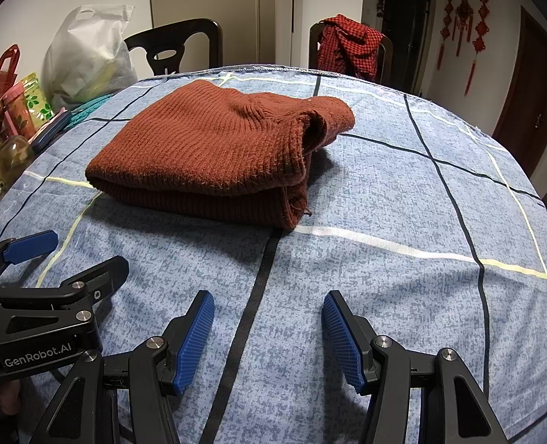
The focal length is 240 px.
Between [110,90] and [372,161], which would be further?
[110,90]

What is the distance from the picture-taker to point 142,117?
0.171m

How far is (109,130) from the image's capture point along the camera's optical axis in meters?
0.277

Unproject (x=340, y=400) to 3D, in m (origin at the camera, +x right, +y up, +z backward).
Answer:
(0.032, -0.080, -0.082)

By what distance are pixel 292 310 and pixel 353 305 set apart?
0.032 meters

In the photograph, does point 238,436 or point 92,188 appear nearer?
point 238,436

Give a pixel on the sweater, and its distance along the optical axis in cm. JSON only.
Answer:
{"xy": [215, 152], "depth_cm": 14.6}

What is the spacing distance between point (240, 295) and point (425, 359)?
0.310ft

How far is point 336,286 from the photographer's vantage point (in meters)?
0.123

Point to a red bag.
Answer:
(2, 75)

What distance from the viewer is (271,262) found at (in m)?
0.133

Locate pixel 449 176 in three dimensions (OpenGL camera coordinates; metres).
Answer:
(0.202, 0.056, -0.212)

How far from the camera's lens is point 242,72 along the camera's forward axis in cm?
37.7

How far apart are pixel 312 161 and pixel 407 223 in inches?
3.71

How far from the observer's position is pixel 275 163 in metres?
0.118

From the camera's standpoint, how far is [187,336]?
0.076 meters

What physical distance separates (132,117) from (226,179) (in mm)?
307

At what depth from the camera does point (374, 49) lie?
770mm
